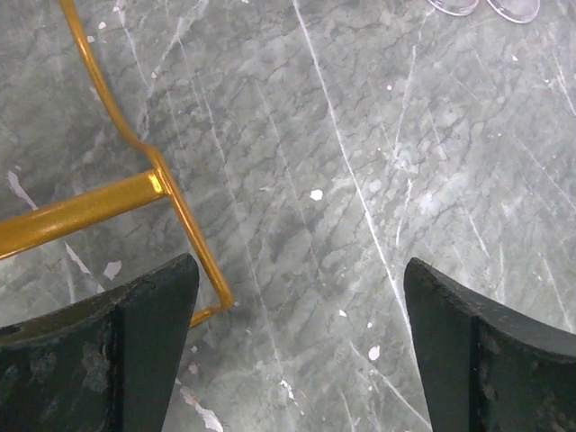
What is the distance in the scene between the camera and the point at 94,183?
7.57 inches

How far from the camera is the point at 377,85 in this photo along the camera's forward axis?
10.09 inches

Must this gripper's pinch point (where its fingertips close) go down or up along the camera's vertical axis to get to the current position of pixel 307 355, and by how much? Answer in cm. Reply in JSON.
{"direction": "down", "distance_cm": 5.4}

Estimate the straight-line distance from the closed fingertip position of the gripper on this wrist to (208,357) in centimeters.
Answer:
7.5

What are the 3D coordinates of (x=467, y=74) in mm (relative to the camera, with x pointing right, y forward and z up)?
(136, 284, 107)

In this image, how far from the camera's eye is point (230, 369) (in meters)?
0.189

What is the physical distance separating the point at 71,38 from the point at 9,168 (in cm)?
7.5

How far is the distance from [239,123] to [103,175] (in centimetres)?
7.6

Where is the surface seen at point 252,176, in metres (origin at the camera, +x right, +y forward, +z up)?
(-0.019, 0.216, 0.021)

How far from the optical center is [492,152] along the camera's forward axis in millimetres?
273

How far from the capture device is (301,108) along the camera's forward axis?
9.27 inches

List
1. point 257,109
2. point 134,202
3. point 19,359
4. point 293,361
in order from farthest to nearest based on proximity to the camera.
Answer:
1. point 257,109
2. point 293,361
3. point 134,202
4. point 19,359

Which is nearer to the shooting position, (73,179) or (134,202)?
(134,202)

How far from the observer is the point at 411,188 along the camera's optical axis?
24.4cm

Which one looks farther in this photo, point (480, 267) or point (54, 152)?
point (480, 267)

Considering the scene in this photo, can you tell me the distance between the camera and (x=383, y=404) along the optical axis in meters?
0.205

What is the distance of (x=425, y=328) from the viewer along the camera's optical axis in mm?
118

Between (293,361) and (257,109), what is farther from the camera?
(257,109)

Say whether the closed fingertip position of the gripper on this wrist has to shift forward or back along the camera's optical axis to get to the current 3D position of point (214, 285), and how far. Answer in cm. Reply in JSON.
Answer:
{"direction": "forward", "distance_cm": 4.6}

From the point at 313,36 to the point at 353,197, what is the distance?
110 mm

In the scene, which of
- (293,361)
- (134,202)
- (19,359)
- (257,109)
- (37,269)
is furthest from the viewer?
(257,109)

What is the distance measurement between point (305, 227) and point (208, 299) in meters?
0.064

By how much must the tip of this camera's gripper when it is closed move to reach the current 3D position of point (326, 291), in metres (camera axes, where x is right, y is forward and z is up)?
(0.016, 0.063, -0.023)

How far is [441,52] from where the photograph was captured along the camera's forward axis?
11.08 inches

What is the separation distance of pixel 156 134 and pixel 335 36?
0.444ft

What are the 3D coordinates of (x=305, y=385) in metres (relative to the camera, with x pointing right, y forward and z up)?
(0.009, 0.197, -0.086)

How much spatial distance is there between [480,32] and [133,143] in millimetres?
275
